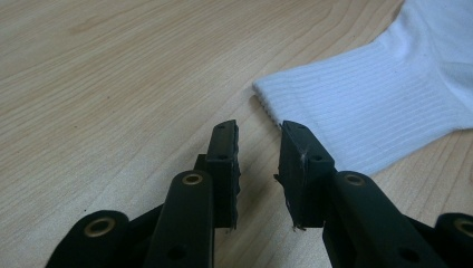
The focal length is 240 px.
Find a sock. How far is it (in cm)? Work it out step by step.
Position in the image: (382, 97)
Edge pixels: (363, 46), (418, 149)
Span in pixels = √((418 - 363)² + (149 - 46)²) = 117 px
Actual span ≈ 7.1 cm
Distance = focal length · actual span / span in pixels = 240 · 7.1 / 117 = 14.6 cm
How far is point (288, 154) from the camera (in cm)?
8.8
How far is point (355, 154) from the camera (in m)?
0.125
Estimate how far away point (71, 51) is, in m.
0.144
